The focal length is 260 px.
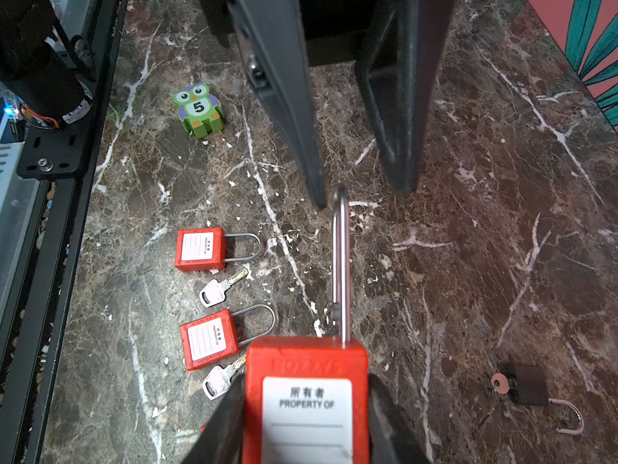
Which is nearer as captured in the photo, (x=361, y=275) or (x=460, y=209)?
(x=361, y=275)

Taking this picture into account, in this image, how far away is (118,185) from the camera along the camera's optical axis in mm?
308

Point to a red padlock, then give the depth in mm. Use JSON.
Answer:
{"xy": [306, 401], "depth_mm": 79}

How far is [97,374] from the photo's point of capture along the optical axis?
0.23m

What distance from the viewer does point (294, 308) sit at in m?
0.27

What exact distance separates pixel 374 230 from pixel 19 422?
1.226ft

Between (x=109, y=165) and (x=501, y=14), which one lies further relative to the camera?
(x=501, y=14)

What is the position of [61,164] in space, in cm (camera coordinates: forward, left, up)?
(30.4, 29.3, 7.5)

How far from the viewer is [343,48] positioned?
13.3 cm

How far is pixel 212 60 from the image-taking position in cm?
39.5

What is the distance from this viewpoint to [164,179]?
315 mm

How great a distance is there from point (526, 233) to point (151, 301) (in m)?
0.43

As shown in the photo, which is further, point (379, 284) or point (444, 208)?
point (444, 208)

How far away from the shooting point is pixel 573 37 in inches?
18.29

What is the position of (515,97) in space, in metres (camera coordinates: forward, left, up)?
(0.401, -0.307, 0.187)

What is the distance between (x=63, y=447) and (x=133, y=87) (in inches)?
15.49

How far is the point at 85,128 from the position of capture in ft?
1.06

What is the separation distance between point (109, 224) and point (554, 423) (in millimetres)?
487
